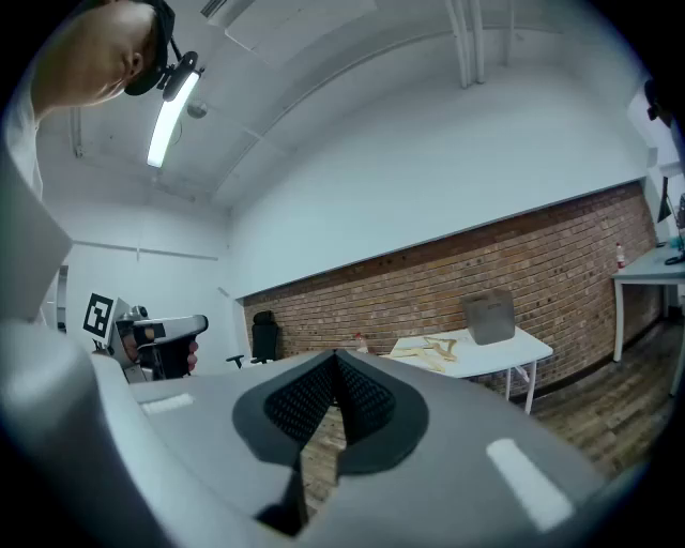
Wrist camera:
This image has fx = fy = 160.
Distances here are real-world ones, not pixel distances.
* **direct distance the spot at pixel (375, 335)–the spot at pixel (361, 313):** 23 centimetres.
* **measured distance the spot at pixel (397, 138) to the spot at pixel (336, 126):** 81 centimetres.
* **the spot at pixel (375, 335) or the spot at pixel (336, 126) in front:** The spot at pixel (375, 335).
* **distance from camera to the spot at pixel (223, 146):** 148 centimetres.
* **the spot at pixel (234, 248) camera range:** 239 centimetres.
